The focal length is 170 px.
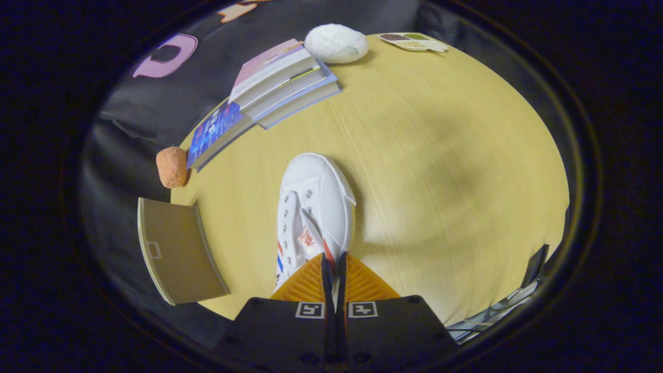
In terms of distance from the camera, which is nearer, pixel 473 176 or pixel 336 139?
pixel 473 176

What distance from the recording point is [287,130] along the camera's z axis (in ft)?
0.882

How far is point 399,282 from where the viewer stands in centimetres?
17.4

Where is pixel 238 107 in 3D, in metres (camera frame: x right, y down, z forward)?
(-0.228, -0.228, 0.297)

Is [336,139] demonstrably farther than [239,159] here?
No

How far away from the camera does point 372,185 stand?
0.208 m

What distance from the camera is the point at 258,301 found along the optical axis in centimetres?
6.2

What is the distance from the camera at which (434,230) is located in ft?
0.569

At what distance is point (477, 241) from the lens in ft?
0.490

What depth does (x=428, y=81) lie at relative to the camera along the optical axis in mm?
200

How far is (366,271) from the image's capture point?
0.111 meters

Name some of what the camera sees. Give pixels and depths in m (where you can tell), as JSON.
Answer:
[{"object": "white canvas shoe", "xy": [314, 213]}, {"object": "blue book", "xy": [218, 132], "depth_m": 0.303}, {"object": "orange ball", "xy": [172, 167]}, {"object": "tan flat panel", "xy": [173, 248]}, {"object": "yellow table", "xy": [441, 156], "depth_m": 0.184}, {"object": "small sectioned tray", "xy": [414, 41]}]

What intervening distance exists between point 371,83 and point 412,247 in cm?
29.9

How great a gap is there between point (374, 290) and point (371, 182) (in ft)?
0.492

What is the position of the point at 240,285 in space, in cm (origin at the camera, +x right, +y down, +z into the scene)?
(-20.0, 22.0, 26.2)

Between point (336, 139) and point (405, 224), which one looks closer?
point (405, 224)

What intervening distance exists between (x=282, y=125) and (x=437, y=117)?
10.24 inches

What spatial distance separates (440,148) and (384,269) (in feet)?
0.625
